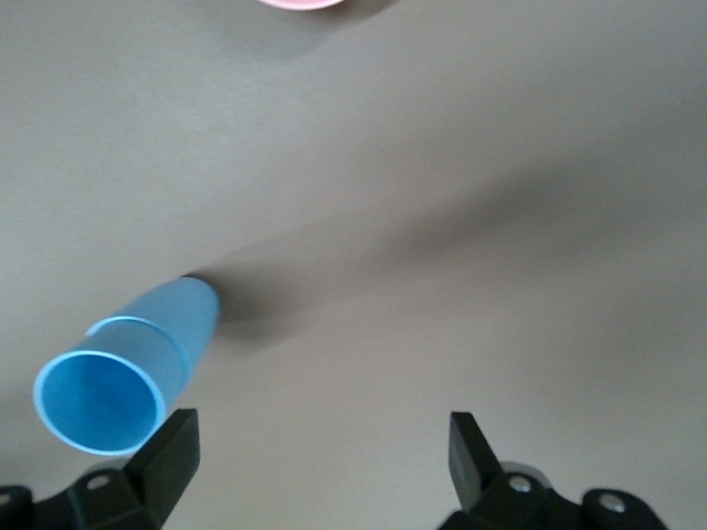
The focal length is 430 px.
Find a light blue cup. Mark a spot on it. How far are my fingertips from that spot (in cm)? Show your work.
Where the fingertips would meet: at (328, 422), depth ≈ 16.4 cm
Light blue cup: at (108, 391), depth ≈ 31.8 cm
Forward = object depth - fingertip depth = 31.8 - 16.4 = 15.4 cm
Right of the fingertips ≈ -17.5 cm
Down from the fingertips ≈ 3.4 cm
Distance = sqrt(forward^2 + right^2 + down^2) = sqrt(15.4^2 + (-17.5)^2 + 3.4^2) = 23.6 cm
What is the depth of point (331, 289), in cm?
39.9
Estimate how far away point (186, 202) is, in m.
0.38
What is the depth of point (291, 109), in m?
0.34
